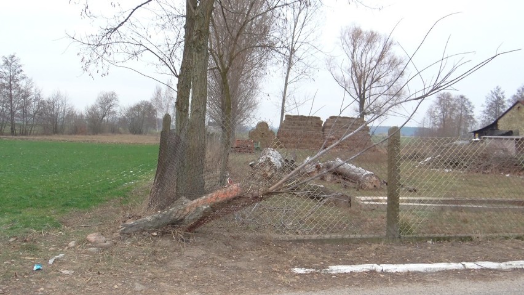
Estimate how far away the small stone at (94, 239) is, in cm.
449.6
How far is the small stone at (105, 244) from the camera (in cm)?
436.3
